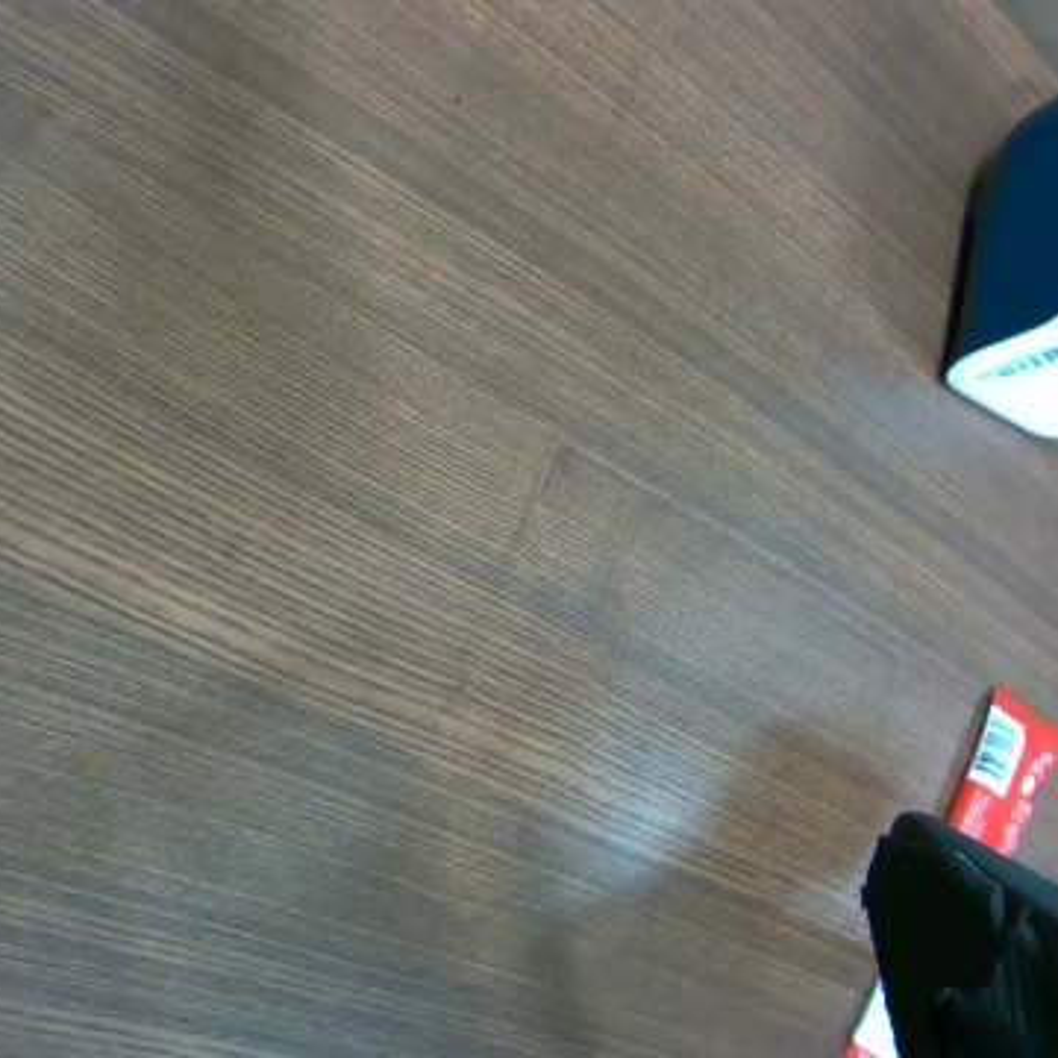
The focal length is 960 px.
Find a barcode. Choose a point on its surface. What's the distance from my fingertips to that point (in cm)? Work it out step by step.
Where the fingertips would meet: at (392, 869), depth ≈ 9.5 cm
Barcode: at (1003, 736), depth ≈ 38.1 cm
Ahead = object depth - fingertip depth = 38.1 - 9.5 = 28.6 cm
Right of the fingertips ≈ 24.3 cm
Down from the fingertips ≈ 4.9 cm
Straight-line distance = √(ahead² + right² + down²) = √(28.6² + 24.3² + 4.9²) = 37.8 cm
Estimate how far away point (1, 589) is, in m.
0.215
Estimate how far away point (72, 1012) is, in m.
0.218
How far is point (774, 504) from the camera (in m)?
0.328
